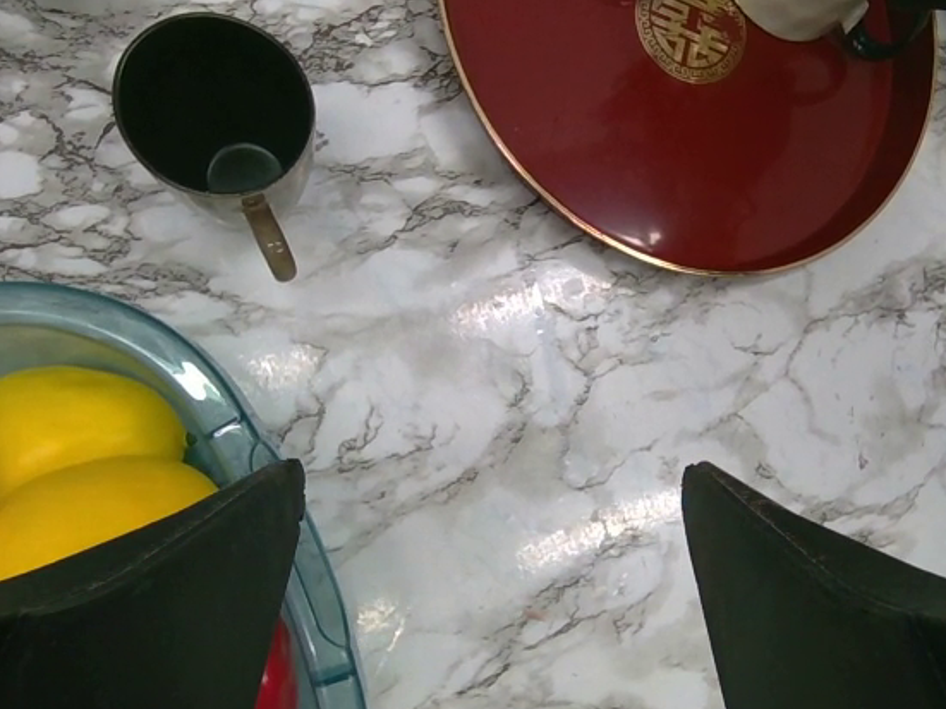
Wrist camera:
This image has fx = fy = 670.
Camera's-eye view: which sideways move, right or left, would carry the gripper clear of the mug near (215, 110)?
[A] right
[B] left
Answer: A
Pushing the mug rightward: does that bring it nearer the image centre?
[A] no
[B] yes
Answer: B
